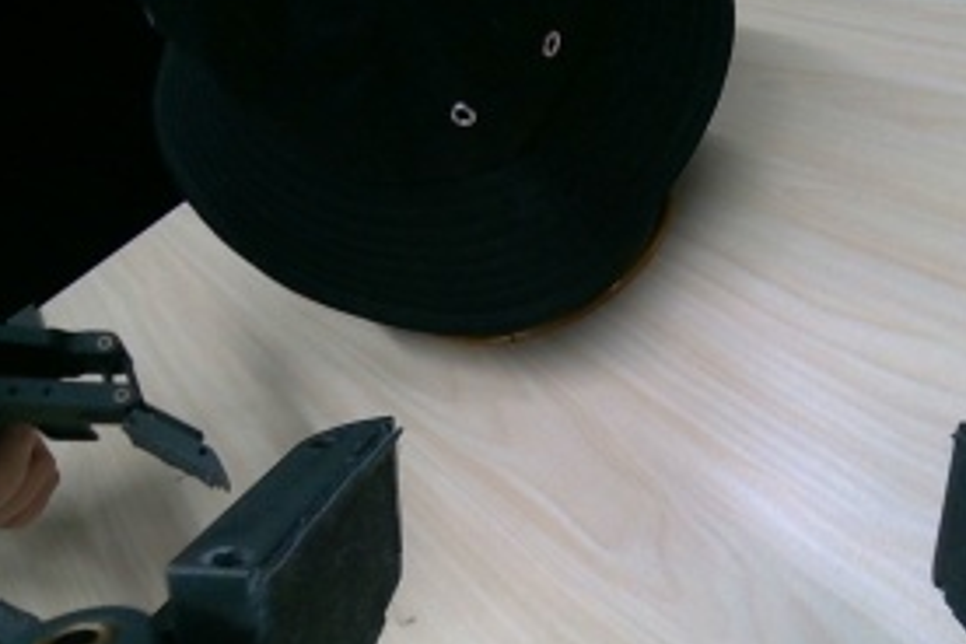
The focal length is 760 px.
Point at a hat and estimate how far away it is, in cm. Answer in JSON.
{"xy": [432, 138], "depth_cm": 26.0}
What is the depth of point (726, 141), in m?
0.41
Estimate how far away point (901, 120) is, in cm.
37.3
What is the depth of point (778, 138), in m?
0.39
